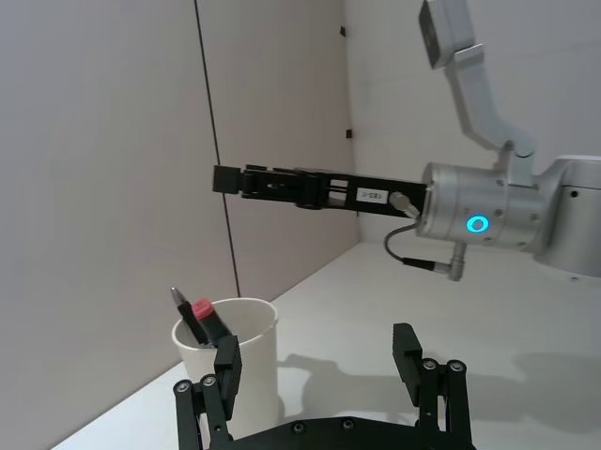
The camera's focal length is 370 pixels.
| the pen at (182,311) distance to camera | 13 inches. |
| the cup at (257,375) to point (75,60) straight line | 13 inches. |
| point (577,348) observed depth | 16 inches. |
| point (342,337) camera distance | 19 inches. |
